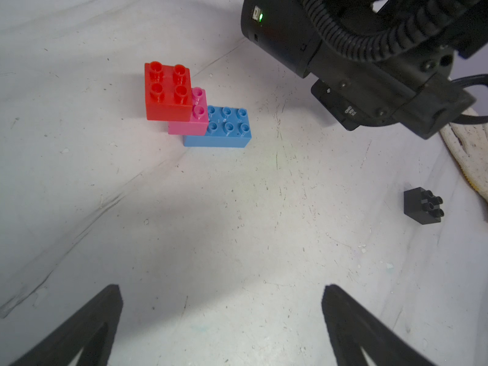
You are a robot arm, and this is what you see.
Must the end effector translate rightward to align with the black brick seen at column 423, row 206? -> Yes
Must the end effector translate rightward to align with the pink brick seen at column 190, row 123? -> No
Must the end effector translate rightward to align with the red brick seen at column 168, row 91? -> No
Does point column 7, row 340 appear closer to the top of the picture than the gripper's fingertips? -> No
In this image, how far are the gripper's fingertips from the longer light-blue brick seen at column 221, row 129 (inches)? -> ~5.4 inches
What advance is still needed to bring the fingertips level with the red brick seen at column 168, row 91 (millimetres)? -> ~92 millimetres
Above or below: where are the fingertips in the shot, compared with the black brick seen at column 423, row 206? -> Below
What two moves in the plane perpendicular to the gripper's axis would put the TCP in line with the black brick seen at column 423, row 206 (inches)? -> Right: 9.4 inches / down: 1.9 inches
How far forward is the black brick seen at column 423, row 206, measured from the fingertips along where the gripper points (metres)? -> ~0.144 metres
